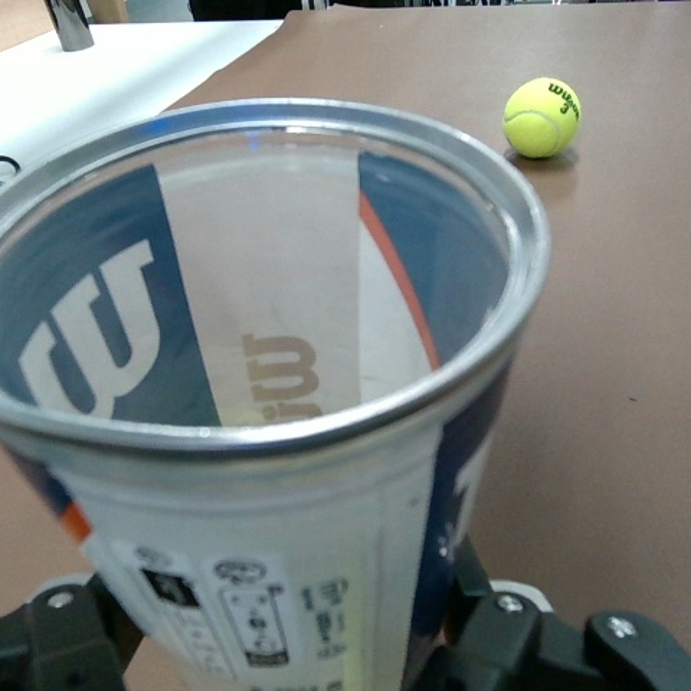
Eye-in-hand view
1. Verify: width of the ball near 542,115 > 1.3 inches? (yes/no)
yes
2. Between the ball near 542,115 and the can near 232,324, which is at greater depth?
the ball
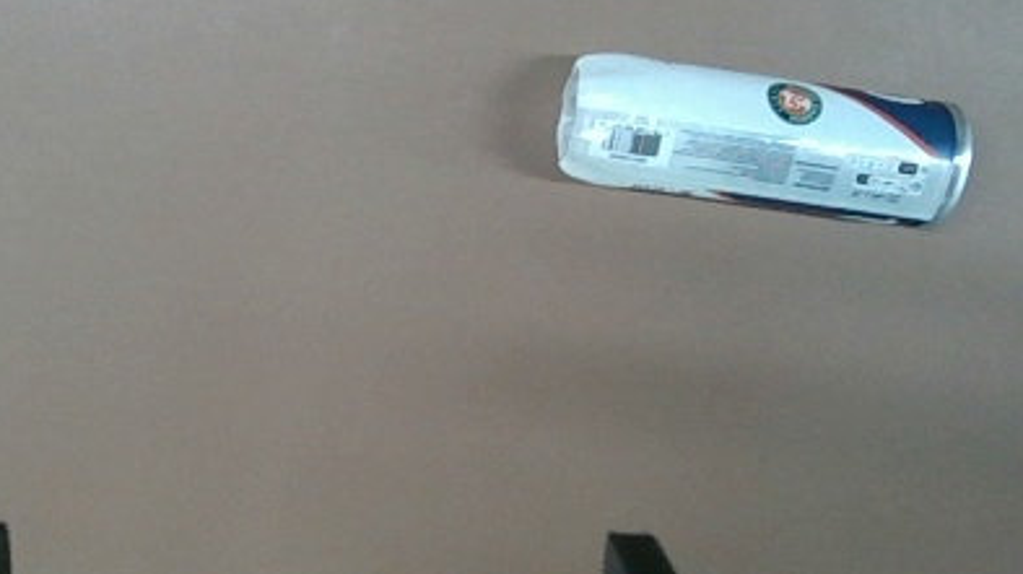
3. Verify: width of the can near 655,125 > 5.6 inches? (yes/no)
no
